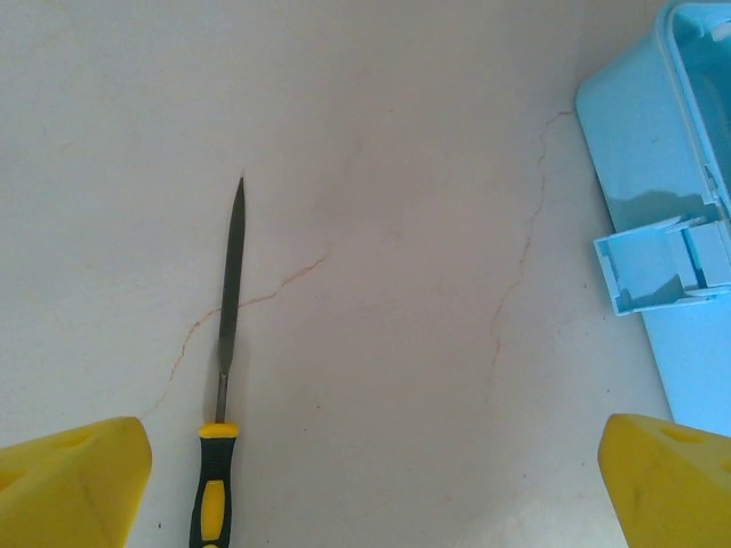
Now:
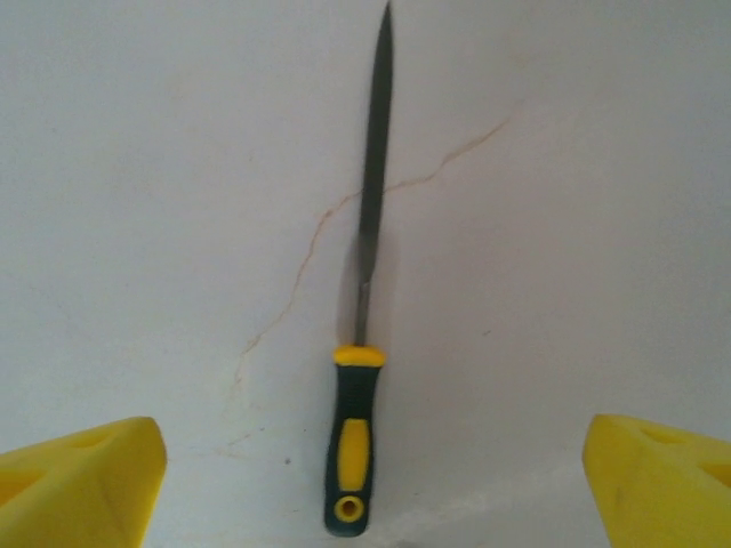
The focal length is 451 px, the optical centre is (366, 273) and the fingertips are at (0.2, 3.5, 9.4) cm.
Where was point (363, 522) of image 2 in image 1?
out of view
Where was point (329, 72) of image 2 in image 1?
[198, 223]
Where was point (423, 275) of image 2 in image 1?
[268, 367]
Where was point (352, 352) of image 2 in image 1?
[213, 427]
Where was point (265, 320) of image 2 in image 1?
[144, 408]
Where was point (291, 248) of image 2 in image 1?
[167, 351]
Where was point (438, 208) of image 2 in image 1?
[279, 317]
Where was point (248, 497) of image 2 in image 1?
out of view
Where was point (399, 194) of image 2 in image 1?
[250, 308]
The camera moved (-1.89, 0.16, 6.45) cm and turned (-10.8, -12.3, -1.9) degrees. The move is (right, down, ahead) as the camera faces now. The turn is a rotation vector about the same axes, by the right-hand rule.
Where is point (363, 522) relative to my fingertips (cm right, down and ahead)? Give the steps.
Same point in image 1: out of view, so can't triangulate
Estimated depth ≈ 13.9 cm
Right of the camera = (x - centre x) × depth / focal length = (363 - 366) × 13.9 / 451 = -0.1 cm
Down from the camera = (y - centre y) × depth / focal length = (522 - 273) × 13.9 / 451 = 7.7 cm
From the fingertips = (right, down, depth) - fingertips = (-0.1, 7.7, 13.9) - (0.2, 3.5, 9.4) = (-0.3, 4.2, 4.5) cm
Between the fingers? no
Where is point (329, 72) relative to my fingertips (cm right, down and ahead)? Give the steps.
Same point in image 1: (198, 223)
Lens distortion: small
Corrected for the turn = (198, 223) rotated by (10.8, 12.3, 1.9) degrees = (301, 135)
Shift in y = 135 - 72 = 63 px
Pixels from centre = 135 - 273 = -138 px
Depth = (focal length × move down - pixels from centre × move ahead) / shift = (451 × 0.16 - (-138) × 6.45) / 63 = (72.16 - (-890.1)) / 63 = 962.26 / 63 = 15.3 cm
Right of the camera = (x - centre x) × depth / focal length = (329 - 366) × 15.3 / 451 = -1.3 cm
Down from the camera = (y - centre y) × depth / focal length = (72 - 273) × 15.3 / 451 = -6.8 cm
From the fingertips = (right, down, depth) - fingertips = (-1.3, -6.8, 15.3) - (0.2, 3.5, 9.4) = (-1.5, -10.3, 5.9) cm
Between the fingers? no
